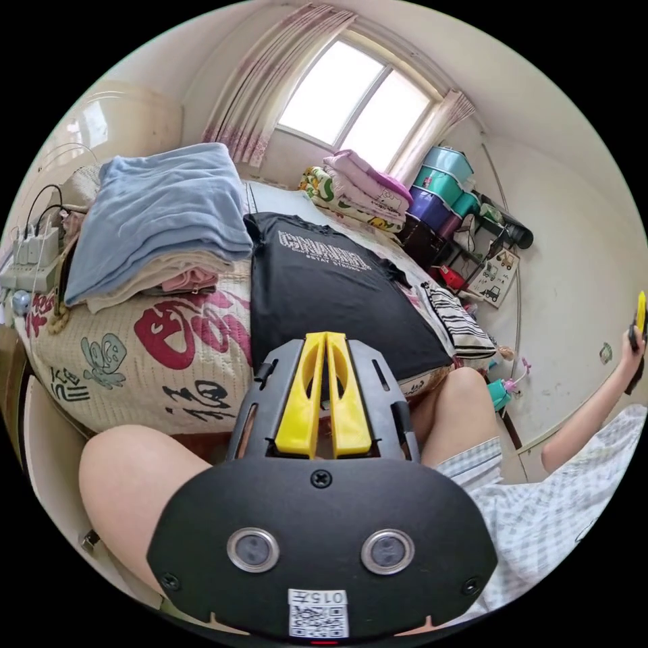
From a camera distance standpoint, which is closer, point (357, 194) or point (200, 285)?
point (200, 285)

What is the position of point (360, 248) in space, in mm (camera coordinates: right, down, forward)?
(168, -399, 875)

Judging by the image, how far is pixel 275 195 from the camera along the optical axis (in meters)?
1.043

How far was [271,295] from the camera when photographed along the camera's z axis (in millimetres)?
348

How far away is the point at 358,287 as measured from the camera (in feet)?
1.793

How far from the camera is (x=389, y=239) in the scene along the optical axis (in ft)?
5.211

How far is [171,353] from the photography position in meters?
0.201

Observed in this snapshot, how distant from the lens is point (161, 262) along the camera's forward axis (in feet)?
0.579

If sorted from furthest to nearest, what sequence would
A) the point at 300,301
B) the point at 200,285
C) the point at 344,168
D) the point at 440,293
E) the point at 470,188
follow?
the point at 470,188 → the point at 344,168 → the point at 440,293 → the point at 300,301 → the point at 200,285

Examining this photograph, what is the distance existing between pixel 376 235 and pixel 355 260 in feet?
3.304

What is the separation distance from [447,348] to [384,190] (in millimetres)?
1424

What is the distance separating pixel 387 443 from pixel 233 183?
1.226 feet

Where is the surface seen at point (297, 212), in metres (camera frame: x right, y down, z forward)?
(-0.152, -0.618, 0.886)

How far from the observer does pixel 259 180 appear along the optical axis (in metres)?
1.385

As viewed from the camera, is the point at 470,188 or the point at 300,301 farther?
the point at 470,188

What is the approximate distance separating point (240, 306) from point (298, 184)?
1.998 metres

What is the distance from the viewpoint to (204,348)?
0.767 ft

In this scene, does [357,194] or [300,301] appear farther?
[357,194]

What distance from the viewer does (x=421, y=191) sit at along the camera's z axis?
1.652 m

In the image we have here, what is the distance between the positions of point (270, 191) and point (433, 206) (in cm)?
167.1

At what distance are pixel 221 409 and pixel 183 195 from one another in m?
0.316

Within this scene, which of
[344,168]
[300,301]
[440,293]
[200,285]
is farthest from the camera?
[344,168]

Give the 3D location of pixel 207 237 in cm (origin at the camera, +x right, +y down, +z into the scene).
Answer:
(-14.7, -11.4, 19.2)
